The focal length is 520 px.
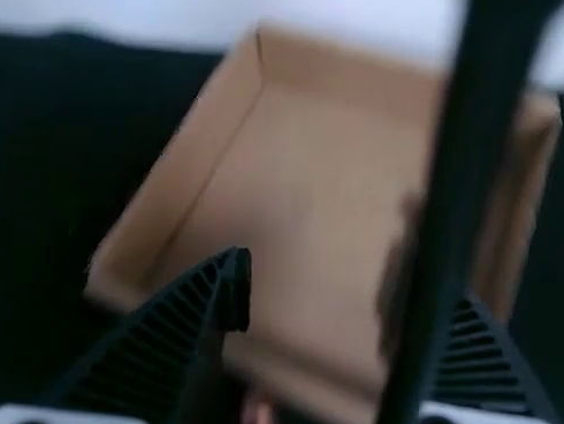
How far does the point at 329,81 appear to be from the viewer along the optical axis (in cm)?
26.9

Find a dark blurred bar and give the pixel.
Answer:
(490, 86)

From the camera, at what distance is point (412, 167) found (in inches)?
9.81

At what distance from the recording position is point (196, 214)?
25.6cm

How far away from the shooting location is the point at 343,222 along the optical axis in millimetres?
240

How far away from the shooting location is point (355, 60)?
0.26 metres

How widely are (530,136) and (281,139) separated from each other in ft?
0.39

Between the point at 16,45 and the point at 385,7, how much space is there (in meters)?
0.26

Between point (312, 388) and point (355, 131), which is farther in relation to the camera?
point (355, 131)

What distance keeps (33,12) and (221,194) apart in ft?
0.56

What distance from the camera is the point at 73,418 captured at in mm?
76

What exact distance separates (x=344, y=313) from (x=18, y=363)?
0.493 feet

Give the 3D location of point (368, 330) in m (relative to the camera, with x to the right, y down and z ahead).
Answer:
(0.036, 0.049, 0.217)

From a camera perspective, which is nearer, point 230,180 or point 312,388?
point 312,388

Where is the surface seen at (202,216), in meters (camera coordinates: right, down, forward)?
(-0.039, 0.002, 0.255)

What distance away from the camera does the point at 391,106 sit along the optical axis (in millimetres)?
260

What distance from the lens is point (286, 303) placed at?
0.23 m

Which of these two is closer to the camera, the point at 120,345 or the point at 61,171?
the point at 120,345
